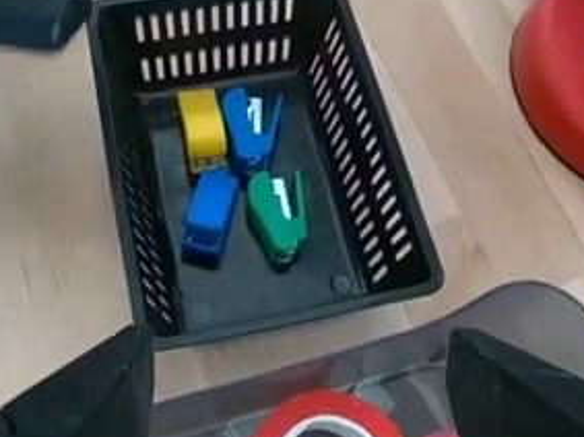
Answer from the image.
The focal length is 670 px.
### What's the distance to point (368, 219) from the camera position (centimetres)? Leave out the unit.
29.0

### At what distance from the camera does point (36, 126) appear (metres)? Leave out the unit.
0.317

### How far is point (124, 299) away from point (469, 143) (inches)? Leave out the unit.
7.2

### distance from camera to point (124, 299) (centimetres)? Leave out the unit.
28.7

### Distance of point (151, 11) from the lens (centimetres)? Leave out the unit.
29.4

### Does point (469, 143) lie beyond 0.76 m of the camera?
no

